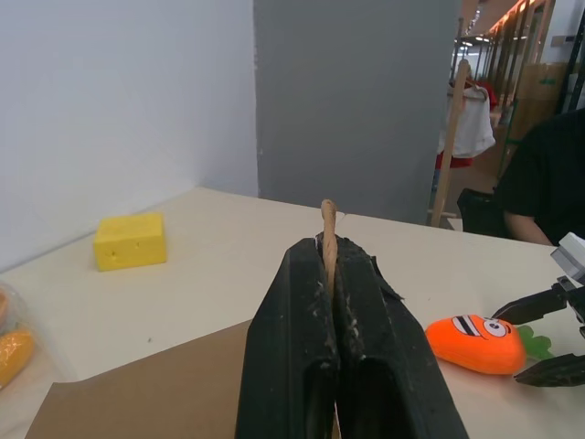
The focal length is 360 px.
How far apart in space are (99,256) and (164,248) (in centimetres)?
9.5

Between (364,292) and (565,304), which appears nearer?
(364,292)

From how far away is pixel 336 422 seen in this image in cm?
6.3

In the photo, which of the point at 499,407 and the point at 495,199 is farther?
the point at 495,199

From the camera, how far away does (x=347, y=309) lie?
6.4 cm

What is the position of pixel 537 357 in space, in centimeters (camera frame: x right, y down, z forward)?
(24.0, 13.4, 35.5)

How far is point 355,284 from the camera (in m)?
0.070

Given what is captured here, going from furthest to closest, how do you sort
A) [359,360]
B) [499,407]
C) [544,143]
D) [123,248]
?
[544,143] > [123,248] > [499,407] > [359,360]

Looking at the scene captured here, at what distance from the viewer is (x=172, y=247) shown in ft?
1.980

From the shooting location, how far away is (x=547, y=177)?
87.1 centimetres

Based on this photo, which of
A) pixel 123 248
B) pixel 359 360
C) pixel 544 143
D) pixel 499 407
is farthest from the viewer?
pixel 544 143

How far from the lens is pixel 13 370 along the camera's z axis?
1.085 ft

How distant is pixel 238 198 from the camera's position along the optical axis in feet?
2.710

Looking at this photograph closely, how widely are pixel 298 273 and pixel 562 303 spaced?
383mm

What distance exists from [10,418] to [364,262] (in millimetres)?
379

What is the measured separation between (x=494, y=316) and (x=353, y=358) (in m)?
0.396

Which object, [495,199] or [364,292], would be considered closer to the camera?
[364,292]

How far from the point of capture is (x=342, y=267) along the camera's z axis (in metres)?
0.076

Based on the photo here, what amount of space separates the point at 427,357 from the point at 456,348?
0.335 metres

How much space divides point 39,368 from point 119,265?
212 mm

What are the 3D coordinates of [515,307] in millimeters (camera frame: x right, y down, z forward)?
(227, 89, 371)

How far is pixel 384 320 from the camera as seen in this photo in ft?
0.205

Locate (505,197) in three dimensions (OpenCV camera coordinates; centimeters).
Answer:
(53.4, -6.3, 91.0)
